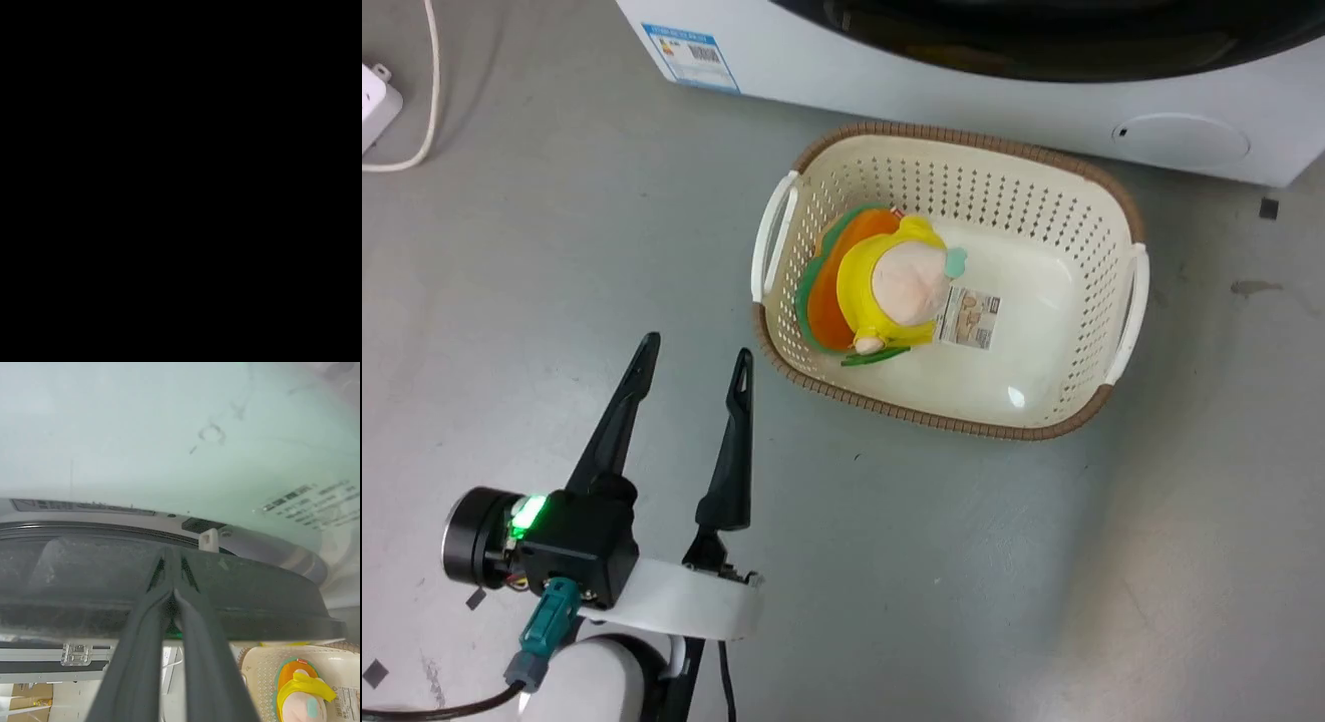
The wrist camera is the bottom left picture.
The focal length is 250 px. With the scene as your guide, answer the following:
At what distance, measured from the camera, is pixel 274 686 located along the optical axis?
533 millimetres

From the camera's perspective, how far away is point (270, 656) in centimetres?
53.4

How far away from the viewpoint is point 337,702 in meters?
0.488

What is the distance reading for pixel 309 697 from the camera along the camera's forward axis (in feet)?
1.415

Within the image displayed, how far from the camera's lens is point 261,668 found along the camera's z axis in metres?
0.530

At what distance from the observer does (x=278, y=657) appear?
0.541 m

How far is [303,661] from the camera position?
0.517 metres
